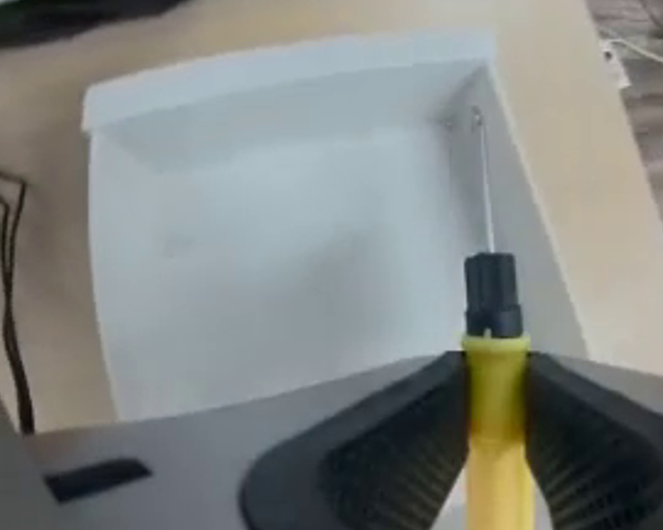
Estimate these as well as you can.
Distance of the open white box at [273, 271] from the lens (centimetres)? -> 18.3 cm.
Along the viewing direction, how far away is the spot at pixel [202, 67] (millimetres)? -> 144 mm.
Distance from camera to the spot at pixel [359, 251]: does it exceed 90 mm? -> Yes.
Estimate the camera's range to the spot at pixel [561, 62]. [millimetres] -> 184 mm.
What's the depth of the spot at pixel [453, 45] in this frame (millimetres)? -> 134 mm.
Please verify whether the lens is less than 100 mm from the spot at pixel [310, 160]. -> No.
